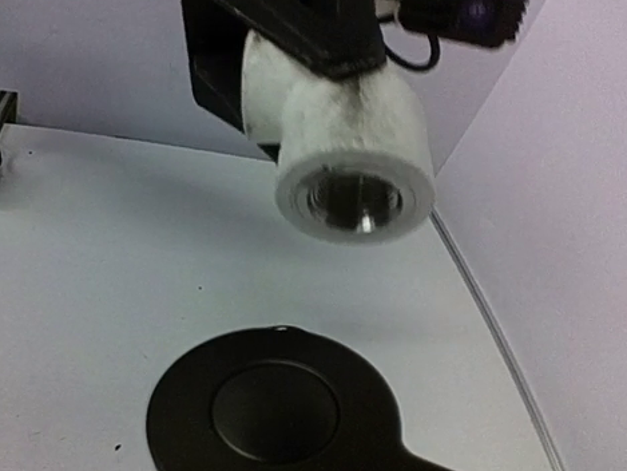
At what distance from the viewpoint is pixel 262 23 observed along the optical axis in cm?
11.1

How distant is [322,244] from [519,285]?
321 mm

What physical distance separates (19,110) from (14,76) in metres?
0.055

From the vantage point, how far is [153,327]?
0.434 meters

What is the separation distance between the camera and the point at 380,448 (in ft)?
0.152

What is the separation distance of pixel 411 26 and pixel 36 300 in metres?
0.406

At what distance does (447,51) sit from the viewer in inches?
26.97

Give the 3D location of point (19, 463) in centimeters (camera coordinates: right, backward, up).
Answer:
(-22.9, -28.3, -18.5)

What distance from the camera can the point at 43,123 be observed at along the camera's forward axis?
1.925 ft

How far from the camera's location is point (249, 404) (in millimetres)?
49

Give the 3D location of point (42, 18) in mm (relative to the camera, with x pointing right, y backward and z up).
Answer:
(-347, -478, 284)

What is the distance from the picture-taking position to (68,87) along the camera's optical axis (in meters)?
0.560

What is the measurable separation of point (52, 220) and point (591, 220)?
69.4 centimetres

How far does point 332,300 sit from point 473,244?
1.102ft

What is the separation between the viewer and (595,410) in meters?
0.515

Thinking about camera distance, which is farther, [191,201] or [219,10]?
[191,201]

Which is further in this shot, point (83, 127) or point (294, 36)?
point (83, 127)

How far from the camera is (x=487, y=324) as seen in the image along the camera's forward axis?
670mm

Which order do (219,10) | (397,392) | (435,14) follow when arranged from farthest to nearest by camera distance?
(397,392)
(435,14)
(219,10)

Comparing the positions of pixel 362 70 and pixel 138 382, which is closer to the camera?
pixel 362 70

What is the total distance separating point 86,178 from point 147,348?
0.833ft

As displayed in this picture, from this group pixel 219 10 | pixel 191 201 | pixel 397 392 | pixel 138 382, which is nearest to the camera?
pixel 219 10

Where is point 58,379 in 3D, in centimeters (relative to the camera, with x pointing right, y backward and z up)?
(-22.3, -35.0, -12.9)
